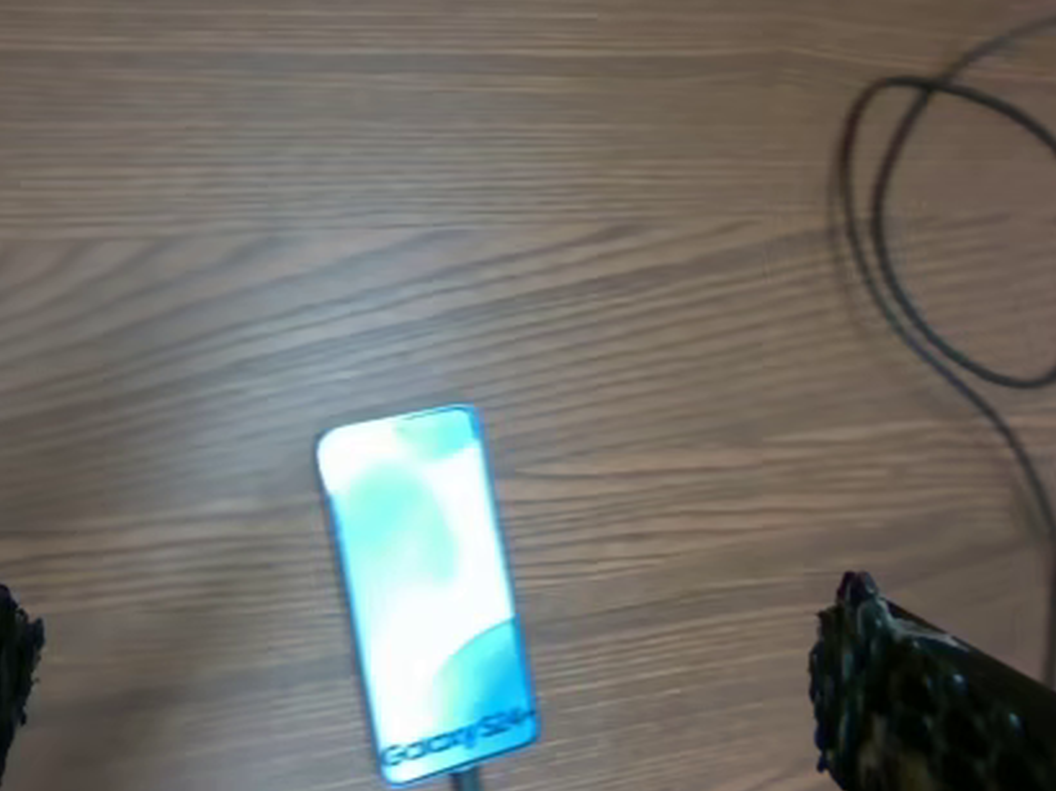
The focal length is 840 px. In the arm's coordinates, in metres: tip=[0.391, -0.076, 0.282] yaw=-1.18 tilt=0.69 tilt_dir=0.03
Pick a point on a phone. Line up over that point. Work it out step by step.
Phone: pixel (400, 465)
Where the gripper would land: (245, 526)
Error right in the image ≈ 0.068 m
Error up in the image ≈ 0.027 m
Image right, in the arm's axes = (cos(yaw), sin(yaw)) = (cos(-1.18), sin(-1.18)) = (0.381, -0.925)
Image up, in the arm's axes = (-sin(yaw), cos(yaw)) = (0.925, 0.381)
Move = error right × image right + error up × image up = 0.068 × (0.381, -0.925) + 0.027 × (0.925, 0.381) = (0.051, -0.053) m
Goal = tip + move = (0.391, -0.076) + (0.051, -0.053) = (0.442, -0.129) m
Distance to move = √(0.051² + (-0.053)²) = 0.074 m
Lined up already (within 0.02 m)? 0.074 ≥ 0.02, so no
